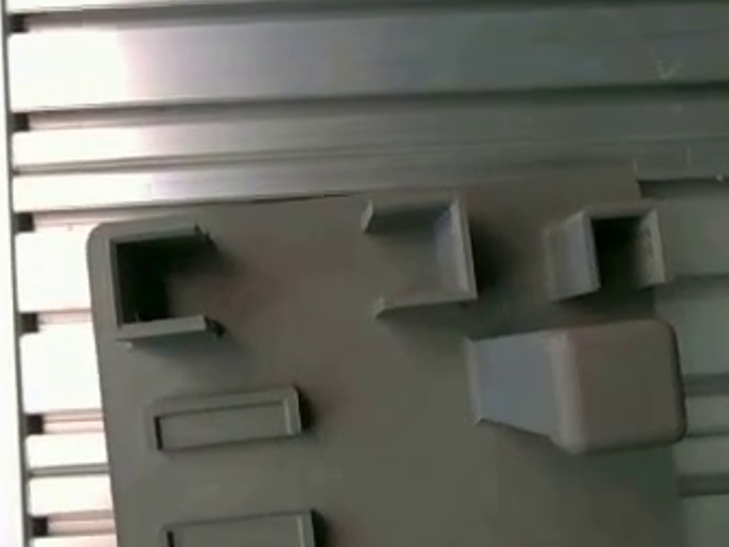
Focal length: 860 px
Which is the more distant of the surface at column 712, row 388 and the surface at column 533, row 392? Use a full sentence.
Of the surface at column 712, row 388 and the surface at column 533, row 392, the more remote from the camera is the surface at column 712, row 388.

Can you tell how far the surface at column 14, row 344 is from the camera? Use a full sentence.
From where the picture was taken, the surface at column 14, row 344 is about 32.6 centimetres away.

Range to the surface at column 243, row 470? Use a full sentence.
The estimated depth of the surface at column 243, row 470 from the camera is 32.0 centimetres.

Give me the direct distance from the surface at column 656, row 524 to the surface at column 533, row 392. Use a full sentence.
A straight line from the surface at column 656, row 524 to the surface at column 533, row 392 would be 14.5 centimetres long.

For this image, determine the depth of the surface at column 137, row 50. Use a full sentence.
From the lens, the surface at column 137, row 50 is about 34.2 centimetres away.

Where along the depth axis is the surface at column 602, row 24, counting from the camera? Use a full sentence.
The depth of the surface at column 602, row 24 is 35.7 centimetres.

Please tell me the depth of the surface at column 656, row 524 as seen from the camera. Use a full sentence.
Relative to the camera, the surface at column 656, row 524 sits at a depth of 33.1 centimetres.

